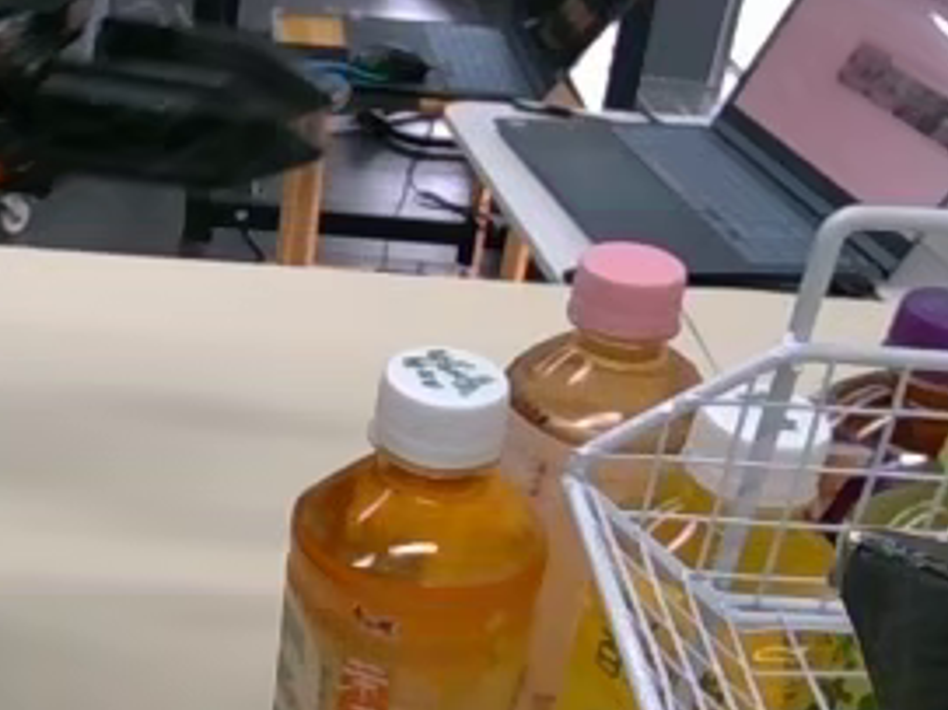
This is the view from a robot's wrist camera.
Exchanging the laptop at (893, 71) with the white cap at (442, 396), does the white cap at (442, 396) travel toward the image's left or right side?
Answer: right
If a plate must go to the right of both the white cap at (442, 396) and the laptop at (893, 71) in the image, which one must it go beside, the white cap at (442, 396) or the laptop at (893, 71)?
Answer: the laptop
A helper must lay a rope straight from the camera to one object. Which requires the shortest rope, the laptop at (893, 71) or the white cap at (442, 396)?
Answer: the white cap
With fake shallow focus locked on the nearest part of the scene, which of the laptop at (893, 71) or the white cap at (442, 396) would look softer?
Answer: the laptop
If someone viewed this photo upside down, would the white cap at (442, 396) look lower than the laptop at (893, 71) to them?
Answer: no
